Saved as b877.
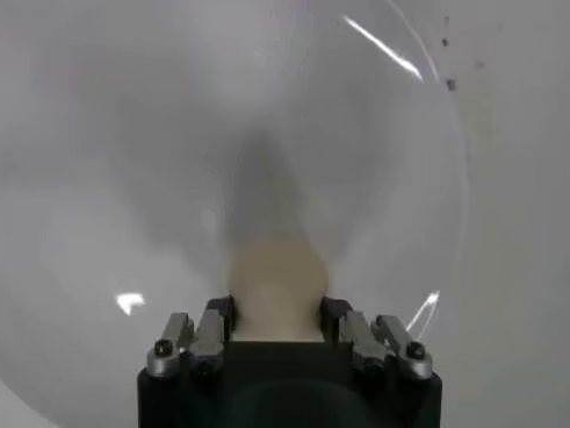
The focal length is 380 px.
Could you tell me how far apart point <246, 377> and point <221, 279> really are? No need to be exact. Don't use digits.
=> ten centimetres
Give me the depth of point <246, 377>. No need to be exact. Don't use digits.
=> fourteen centimetres
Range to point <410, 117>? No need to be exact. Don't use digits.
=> twenty-six centimetres
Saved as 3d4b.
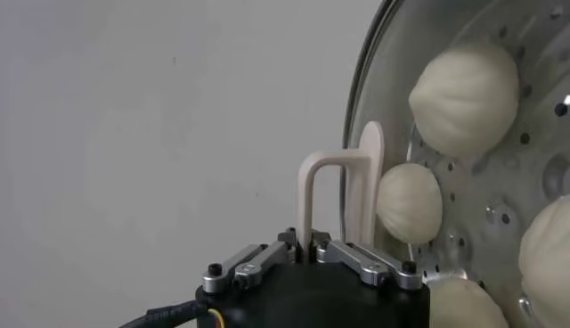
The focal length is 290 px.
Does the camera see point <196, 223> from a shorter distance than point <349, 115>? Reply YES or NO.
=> NO
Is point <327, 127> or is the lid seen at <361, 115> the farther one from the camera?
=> point <327, 127>
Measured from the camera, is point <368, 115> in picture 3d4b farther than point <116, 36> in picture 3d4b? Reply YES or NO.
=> NO
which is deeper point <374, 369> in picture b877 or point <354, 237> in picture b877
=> point <354, 237> in picture b877
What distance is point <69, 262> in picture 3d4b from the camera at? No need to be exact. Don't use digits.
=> fifty-three centimetres
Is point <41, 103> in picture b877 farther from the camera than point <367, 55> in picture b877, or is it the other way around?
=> point <367, 55> in picture b877
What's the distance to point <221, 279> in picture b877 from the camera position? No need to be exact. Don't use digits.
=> twenty-four centimetres
